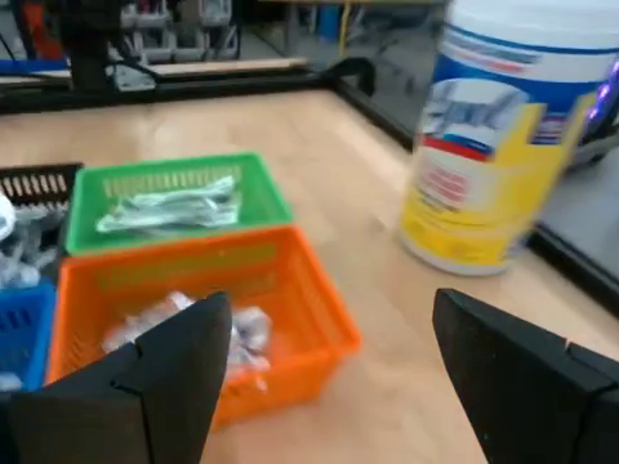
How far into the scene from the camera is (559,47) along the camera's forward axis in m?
0.24

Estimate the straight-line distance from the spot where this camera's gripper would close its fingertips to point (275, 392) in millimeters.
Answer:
136

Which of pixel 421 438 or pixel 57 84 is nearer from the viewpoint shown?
pixel 421 438

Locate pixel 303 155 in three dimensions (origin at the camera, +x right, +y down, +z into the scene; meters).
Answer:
(-0.008, -0.093, 0.507)

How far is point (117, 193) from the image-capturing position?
13.89 inches

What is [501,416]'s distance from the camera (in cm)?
7.9

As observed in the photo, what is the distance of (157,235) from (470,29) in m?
0.27

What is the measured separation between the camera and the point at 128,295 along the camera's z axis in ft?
0.91

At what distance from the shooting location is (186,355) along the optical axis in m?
0.07

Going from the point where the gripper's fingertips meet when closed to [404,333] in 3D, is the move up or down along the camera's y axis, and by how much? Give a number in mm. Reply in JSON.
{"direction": "down", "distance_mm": 52}

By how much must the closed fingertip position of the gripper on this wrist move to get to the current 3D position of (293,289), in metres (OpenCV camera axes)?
(-0.018, 0.022, 0.193)

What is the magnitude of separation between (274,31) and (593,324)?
10.919ft

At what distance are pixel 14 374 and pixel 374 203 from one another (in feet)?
1.08

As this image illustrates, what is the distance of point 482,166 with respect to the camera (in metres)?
0.30

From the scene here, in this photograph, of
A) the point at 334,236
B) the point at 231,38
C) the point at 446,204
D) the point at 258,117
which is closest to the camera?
the point at 446,204

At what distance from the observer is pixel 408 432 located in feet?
0.78

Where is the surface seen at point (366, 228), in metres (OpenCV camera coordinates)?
(0.053, -0.003, 0.394)

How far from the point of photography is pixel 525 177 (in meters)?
0.29

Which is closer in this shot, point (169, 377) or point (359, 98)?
point (169, 377)

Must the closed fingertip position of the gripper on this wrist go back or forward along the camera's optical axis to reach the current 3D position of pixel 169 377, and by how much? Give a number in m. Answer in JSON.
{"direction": "back", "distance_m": 0.045}

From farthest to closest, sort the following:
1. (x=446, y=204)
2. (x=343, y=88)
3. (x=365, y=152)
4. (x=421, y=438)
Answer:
(x=343, y=88) > (x=365, y=152) > (x=446, y=204) > (x=421, y=438)

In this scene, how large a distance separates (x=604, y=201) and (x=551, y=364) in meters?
2.60

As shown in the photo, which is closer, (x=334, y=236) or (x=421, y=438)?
(x=421, y=438)

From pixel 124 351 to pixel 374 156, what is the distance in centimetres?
47.8

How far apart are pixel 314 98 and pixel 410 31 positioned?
11.836 feet

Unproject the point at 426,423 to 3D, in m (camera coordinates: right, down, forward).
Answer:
(0.067, 0.111, 0.243)

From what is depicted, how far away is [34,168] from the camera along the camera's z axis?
339 mm
